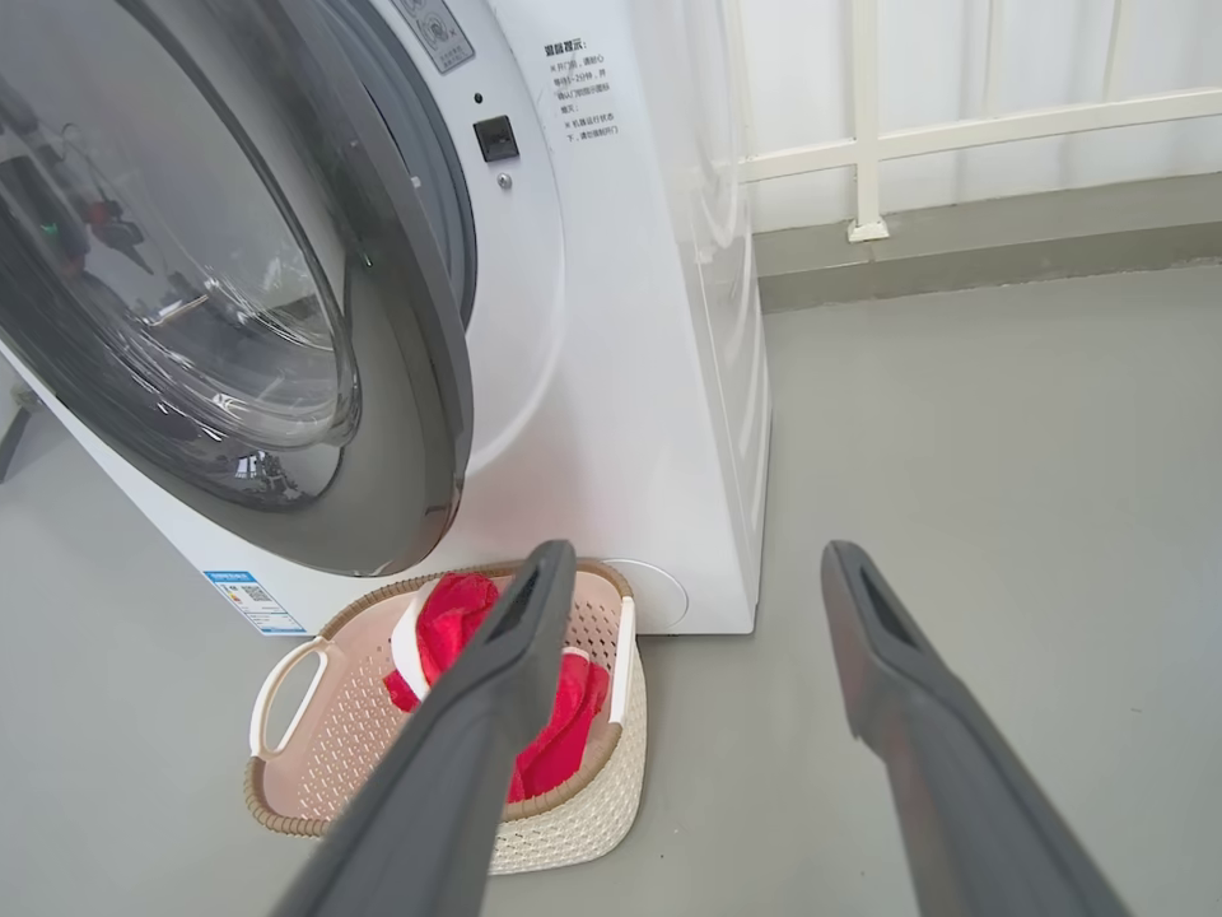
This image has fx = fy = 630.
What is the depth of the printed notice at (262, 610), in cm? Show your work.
Actual size ≈ 10.7 cm
Opposite edges: (223, 571), (287, 635)
Apparent size = sqrt((287 - 223)^2 + (635 - 571)^2) = 91 px
Depth = focal length * actual size / apparent size = 630 * 10.7 / 91 = 74.1 cm
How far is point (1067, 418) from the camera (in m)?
0.812
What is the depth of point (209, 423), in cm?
49.2
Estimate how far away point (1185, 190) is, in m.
1.115
